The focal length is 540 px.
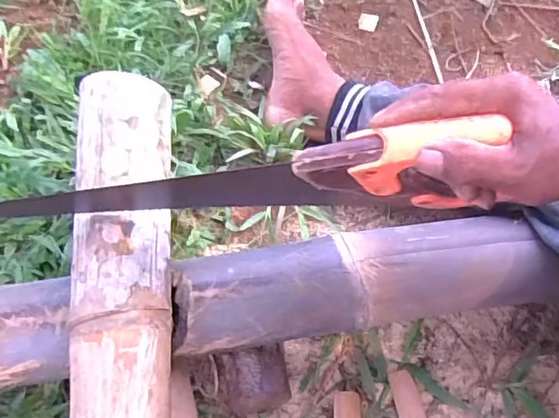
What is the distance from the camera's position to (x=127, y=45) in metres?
0.75

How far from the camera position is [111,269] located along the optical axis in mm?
460

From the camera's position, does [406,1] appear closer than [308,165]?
No

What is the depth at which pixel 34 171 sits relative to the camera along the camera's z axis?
70.8cm

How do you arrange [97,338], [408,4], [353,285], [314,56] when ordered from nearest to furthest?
[97,338], [353,285], [314,56], [408,4]

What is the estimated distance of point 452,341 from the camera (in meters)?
0.59

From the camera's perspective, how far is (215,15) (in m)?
0.83

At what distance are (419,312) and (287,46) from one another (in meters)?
0.39

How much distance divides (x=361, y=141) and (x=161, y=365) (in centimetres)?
24.9

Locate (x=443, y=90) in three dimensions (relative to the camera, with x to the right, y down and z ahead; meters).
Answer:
(0.102, -0.073, 0.331)

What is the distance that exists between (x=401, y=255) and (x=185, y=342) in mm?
218

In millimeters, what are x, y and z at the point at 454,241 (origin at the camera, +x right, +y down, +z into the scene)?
(172, 32, 510)

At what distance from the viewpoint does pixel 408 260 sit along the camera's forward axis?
505 mm

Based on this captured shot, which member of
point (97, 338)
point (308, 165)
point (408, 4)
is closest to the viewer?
point (308, 165)

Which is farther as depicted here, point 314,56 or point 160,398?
point 314,56

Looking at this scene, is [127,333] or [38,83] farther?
[38,83]

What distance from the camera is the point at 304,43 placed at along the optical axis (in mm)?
710

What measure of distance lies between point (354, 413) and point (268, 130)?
366 mm

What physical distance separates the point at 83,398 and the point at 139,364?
0.156 ft

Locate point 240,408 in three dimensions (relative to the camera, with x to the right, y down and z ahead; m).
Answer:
(-0.041, 0.216, 0.570)

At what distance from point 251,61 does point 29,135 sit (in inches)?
12.21

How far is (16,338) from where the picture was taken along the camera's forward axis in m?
0.50

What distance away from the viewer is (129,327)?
1.470 ft
